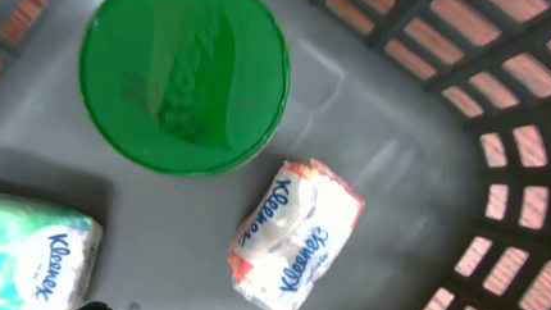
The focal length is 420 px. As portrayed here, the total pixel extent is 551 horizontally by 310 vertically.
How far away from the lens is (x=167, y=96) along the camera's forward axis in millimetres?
132

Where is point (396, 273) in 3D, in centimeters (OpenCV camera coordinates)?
(6.4, 6.3, 21.5)

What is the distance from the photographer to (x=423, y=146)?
0.711 feet

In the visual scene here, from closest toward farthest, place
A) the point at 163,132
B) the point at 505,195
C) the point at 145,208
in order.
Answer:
the point at 163,132, the point at 505,195, the point at 145,208

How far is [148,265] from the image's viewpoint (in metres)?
0.211

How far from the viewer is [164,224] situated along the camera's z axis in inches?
8.35

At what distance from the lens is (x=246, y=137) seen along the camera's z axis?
0.132m

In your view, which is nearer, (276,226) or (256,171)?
(276,226)

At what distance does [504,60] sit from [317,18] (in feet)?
0.296

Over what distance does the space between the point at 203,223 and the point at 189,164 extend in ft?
0.290

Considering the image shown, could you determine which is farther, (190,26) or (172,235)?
(172,235)

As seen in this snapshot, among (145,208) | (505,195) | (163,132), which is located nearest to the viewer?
(163,132)

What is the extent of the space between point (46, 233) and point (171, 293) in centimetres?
6.7

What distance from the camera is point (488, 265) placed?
18.1cm

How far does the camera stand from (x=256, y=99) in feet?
0.436

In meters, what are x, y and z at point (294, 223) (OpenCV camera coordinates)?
(0.006, 0.024, 0.142)

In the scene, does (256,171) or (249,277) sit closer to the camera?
(249,277)

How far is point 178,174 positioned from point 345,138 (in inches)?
4.30

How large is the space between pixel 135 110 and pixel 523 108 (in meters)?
0.146

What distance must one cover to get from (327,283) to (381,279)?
0.094 ft

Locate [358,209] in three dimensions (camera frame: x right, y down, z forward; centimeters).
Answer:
(2.9, 2.0, 14.8)

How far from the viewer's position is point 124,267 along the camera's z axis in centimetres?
21.0

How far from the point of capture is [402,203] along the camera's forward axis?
21.7cm
